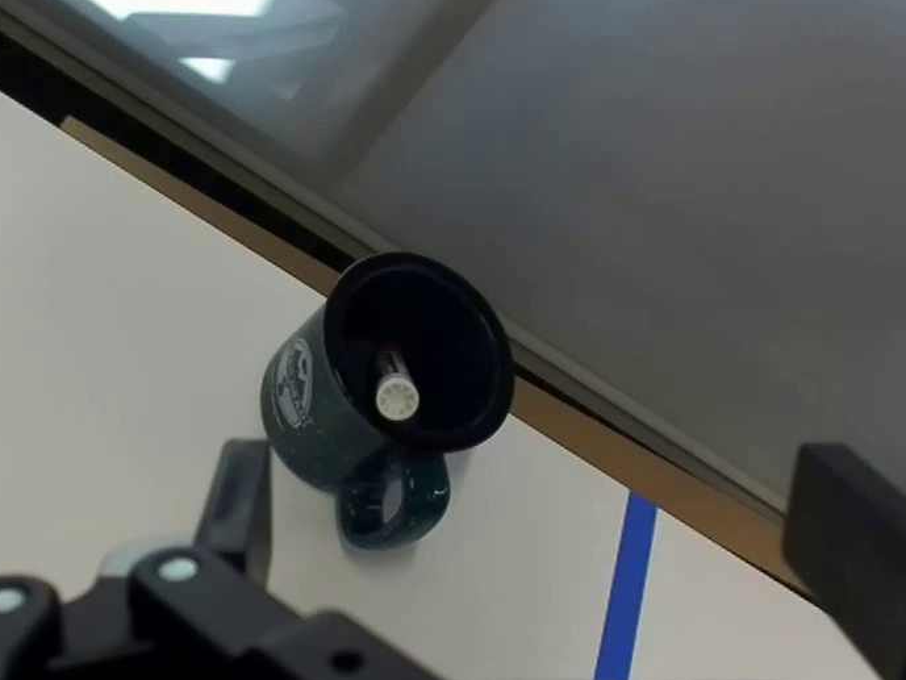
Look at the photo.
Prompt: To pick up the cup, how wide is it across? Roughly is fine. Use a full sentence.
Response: Side to side, the width of the cup is about 127 mm.

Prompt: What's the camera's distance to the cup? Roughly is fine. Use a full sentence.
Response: In this image, the depth of the cup is roughly 422 mm.

